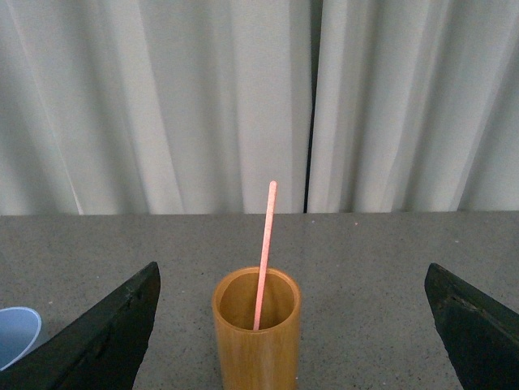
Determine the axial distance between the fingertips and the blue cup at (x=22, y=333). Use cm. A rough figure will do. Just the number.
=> 14
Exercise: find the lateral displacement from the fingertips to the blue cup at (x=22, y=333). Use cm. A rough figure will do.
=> left 25
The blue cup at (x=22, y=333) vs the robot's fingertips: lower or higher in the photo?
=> lower
